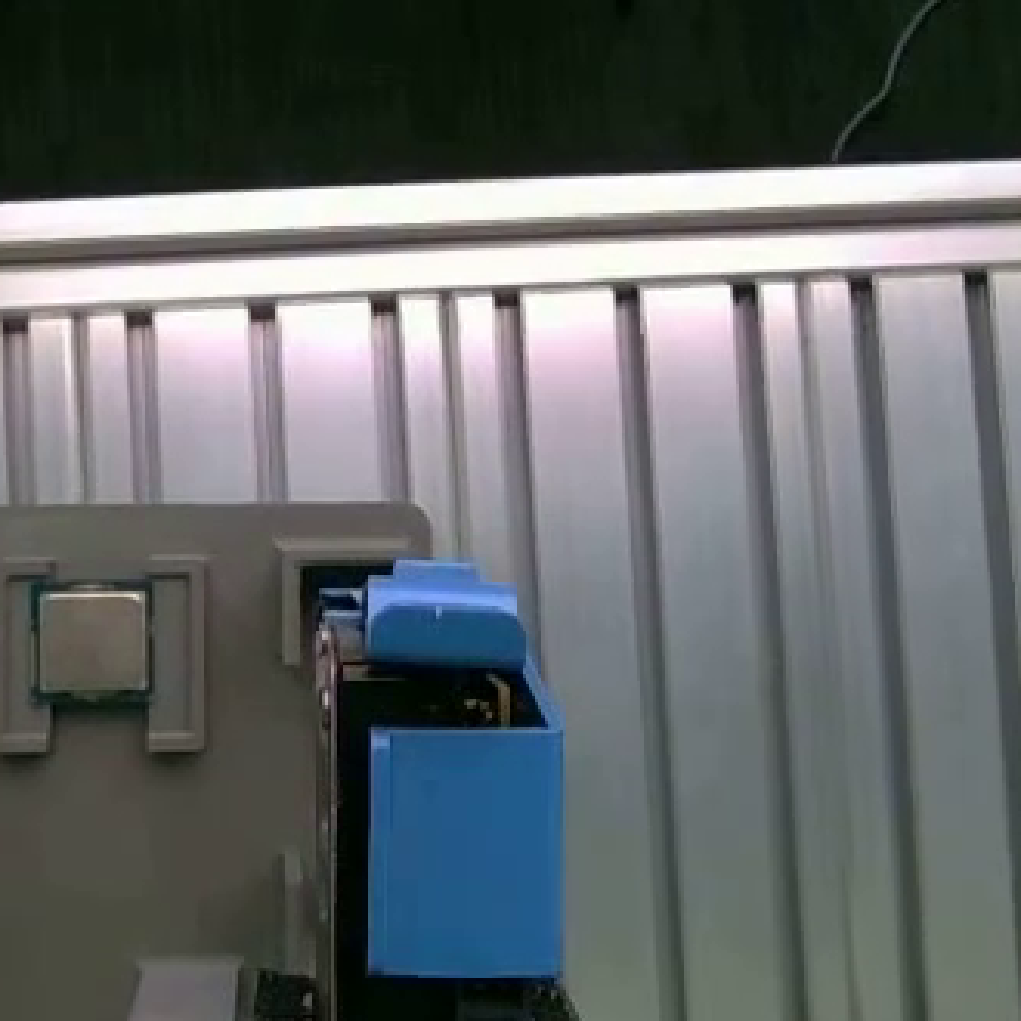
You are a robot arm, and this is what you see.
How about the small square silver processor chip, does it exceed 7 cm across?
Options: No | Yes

No

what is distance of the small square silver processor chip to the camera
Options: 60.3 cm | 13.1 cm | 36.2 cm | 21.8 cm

36.2 cm

